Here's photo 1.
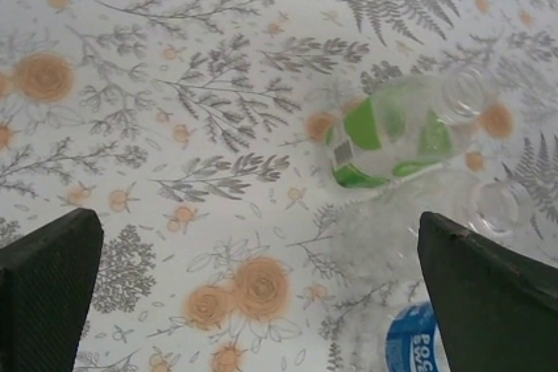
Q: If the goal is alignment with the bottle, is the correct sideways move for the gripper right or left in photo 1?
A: right
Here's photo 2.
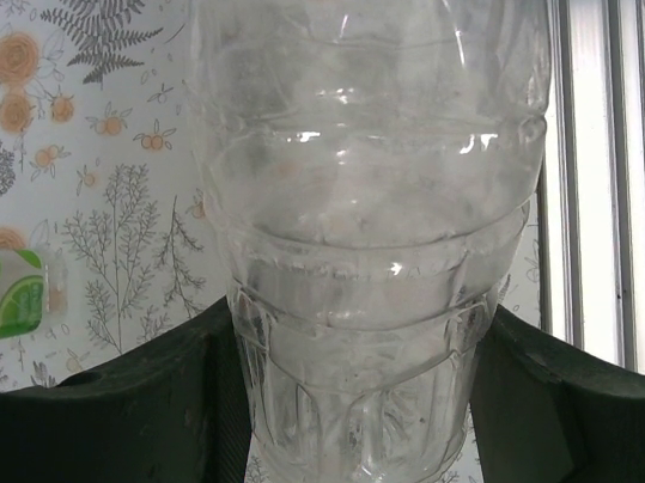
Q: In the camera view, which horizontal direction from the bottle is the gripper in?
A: right
